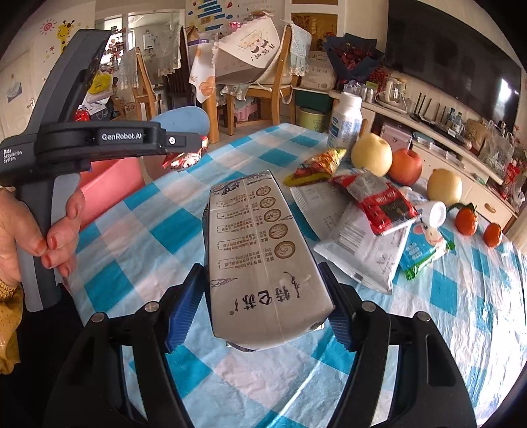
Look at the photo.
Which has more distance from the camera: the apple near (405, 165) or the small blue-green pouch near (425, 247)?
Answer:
The apple is the farther one.
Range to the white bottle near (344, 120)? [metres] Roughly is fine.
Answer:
Somewhere near 0.31 m.
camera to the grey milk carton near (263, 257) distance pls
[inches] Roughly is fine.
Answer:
4 in, roughly.
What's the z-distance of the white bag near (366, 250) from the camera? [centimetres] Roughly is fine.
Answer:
19 cm from the camera.
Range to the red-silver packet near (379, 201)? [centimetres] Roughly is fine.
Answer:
The camera is 19 cm from the red-silver packet near (379, 201).
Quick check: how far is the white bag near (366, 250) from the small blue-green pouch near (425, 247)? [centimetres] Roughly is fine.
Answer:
approx 10 cm
